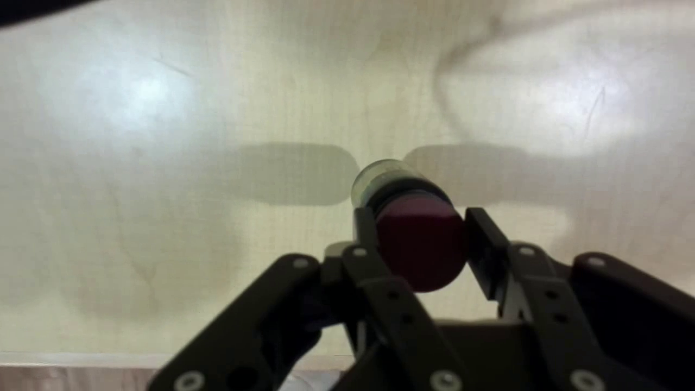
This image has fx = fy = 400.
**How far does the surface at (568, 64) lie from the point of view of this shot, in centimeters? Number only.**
28.8

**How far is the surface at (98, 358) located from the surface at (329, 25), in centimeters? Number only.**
34.5

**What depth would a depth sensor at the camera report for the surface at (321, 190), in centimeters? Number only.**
31.3

